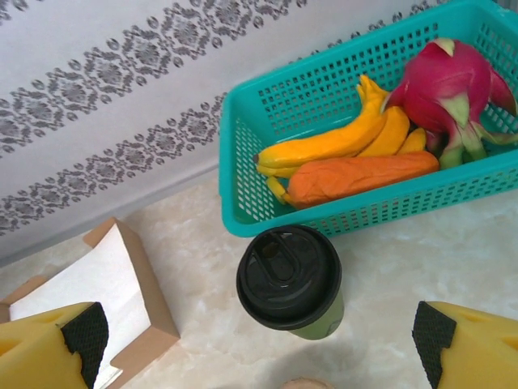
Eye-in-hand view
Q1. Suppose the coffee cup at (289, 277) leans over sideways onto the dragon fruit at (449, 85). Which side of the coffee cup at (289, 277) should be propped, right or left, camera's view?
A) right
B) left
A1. A

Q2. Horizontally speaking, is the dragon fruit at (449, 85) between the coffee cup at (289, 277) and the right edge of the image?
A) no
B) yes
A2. B

